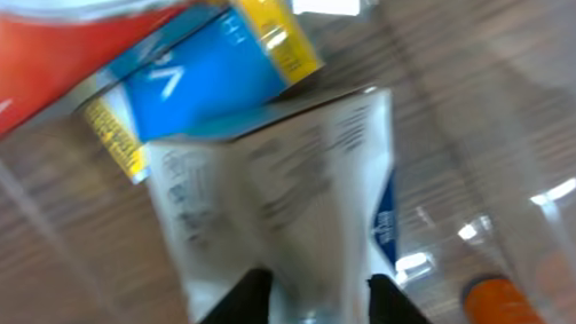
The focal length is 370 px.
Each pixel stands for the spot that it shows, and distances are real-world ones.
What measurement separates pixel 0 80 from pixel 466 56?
0.506 ft

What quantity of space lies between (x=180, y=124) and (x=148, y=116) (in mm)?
11

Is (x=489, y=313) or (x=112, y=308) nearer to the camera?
(x=489, y=313)

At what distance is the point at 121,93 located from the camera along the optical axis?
131mm

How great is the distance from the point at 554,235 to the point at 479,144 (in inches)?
2.26

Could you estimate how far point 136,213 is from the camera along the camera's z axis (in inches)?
7.14

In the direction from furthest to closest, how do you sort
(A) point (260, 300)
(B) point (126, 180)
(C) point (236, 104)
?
(B) point (126, 180)
(C) point (236, 104)
(A) point (260, 300)

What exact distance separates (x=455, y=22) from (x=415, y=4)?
0.02m

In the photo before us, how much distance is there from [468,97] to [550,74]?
33mm

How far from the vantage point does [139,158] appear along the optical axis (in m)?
0.14

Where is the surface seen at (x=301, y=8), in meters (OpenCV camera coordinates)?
(0.005, -0.060, 0.144)

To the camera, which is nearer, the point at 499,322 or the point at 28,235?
the point at 499,322

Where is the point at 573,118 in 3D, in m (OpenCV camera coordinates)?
(0.117, -0.018, 0.143)

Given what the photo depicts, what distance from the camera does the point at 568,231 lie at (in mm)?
157

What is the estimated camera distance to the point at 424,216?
164 mm

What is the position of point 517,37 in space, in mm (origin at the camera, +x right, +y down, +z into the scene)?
(89, -49, 137)

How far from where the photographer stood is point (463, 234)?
16.4 cm

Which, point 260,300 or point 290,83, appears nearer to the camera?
point 260,300

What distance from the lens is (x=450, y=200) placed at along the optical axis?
16.0 cm

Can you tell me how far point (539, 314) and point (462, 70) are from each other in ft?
0.41

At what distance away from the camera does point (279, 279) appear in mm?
93

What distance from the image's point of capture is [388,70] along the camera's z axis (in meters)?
0.15

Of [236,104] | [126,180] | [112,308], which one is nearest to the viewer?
[236,104]
